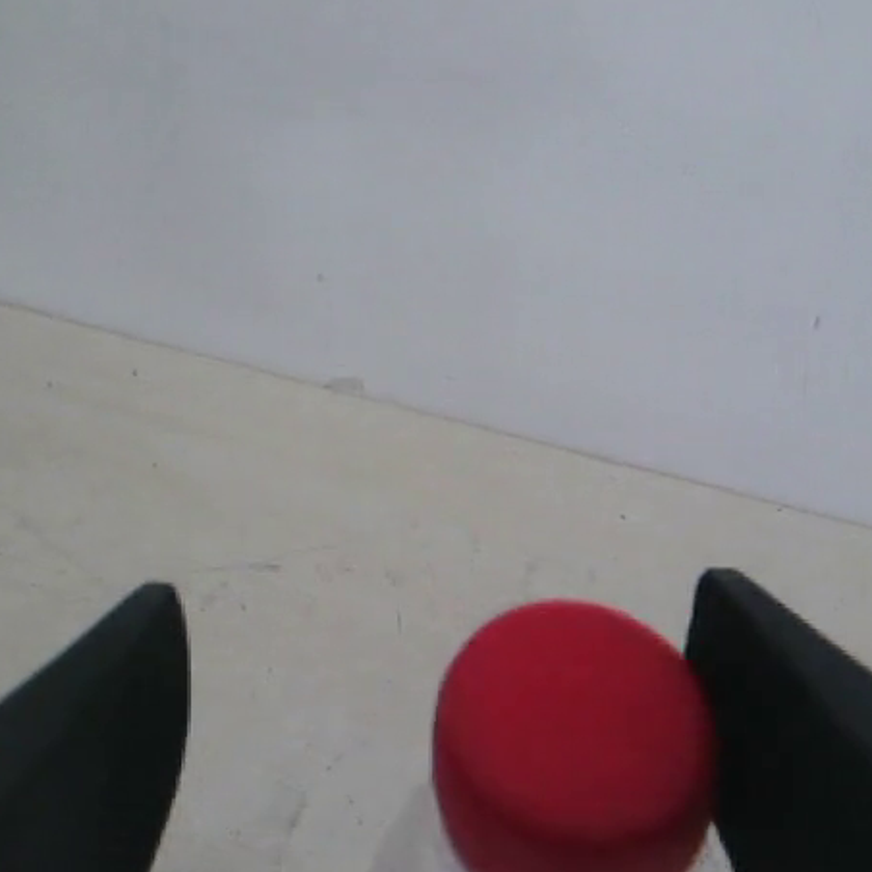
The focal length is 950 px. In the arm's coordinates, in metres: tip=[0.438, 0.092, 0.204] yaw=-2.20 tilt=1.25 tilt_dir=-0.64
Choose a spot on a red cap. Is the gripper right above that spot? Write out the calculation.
Red cap: at (529, 822)
Where the gripper would land: below the picture
Offset right in the picture: about 0.007 m
Offset up in the picture: about -0.027 m (as if seen from straight overhead; perspective puts the point's pixel above the landing spot)
Picture right, in the arm's axes = (cos(yaw), sin(yaw)) = (cos(-2.20), sin(-2.20)) = (-0.589, -0.808)
Picture up, in the arm's axes = (-sin(yaw), cos(yaw)) = (0.808, -0.589)
Move = offset right * picture right + offset up * picture up = 0.007 * (-0.589, -0.808) + (-0.027) * (0.808, -0.589) = (-0.026, 0.010) m
Goal = tip + move = (0.438, 0.092) + (-0.026, 0.010) = (0.412, 0.102) m
Distance to move = sqrt((-0.026)^2 + 0.010^2) = 0.028 m
Lined up (within 0.02 m)? 0.028 >= 0.02, so no
